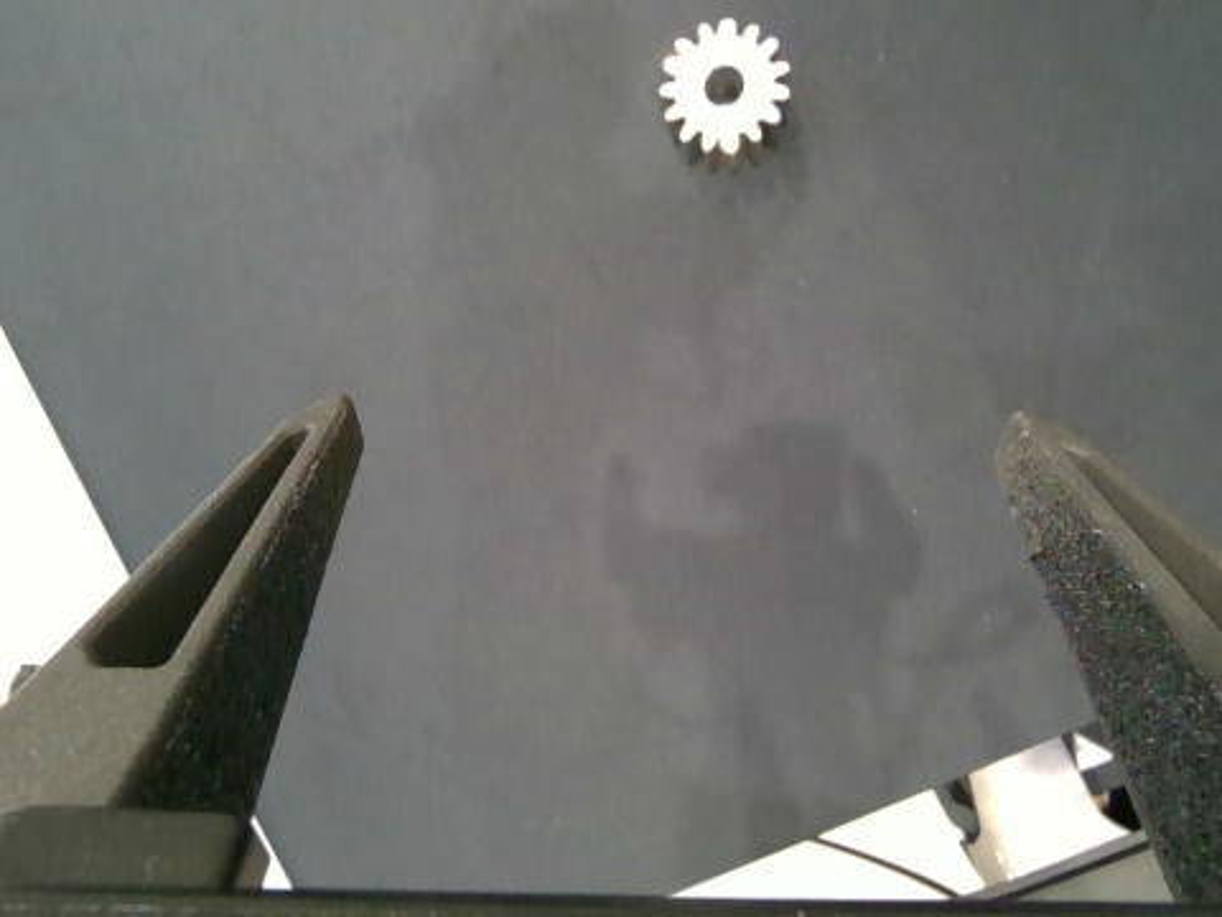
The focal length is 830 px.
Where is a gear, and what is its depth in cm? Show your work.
Position in the image: (726, 90)
Edges: (660, 87), (787, 87)
Size in pixels = 787 - 660 = 127 px
Actual size ≈ 4.9 cm
Distance = focal length × actual size / size in pixels = 830 × 4.9 / 127 = 32.0 cm
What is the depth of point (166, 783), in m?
0.07
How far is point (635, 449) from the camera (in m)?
0.37
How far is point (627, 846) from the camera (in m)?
0.39
